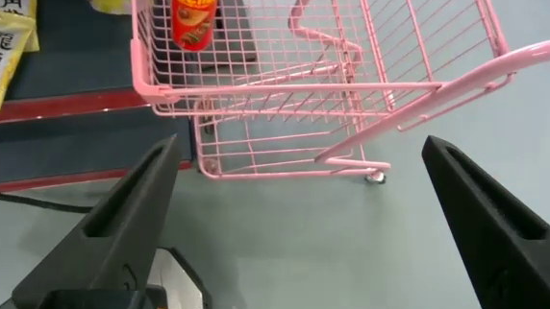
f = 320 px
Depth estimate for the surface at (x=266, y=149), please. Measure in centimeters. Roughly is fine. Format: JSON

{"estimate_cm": 109}

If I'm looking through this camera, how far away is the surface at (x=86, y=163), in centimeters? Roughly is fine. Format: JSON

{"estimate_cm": 96}

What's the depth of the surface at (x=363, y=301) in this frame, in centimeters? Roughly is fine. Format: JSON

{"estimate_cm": 103}

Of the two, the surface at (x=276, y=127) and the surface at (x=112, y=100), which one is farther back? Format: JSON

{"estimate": "surface at (x=276, y=127)"}

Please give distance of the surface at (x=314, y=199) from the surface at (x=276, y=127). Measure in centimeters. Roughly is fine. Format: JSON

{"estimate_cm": 28}

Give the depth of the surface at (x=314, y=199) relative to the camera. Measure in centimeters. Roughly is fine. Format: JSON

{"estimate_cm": 109}

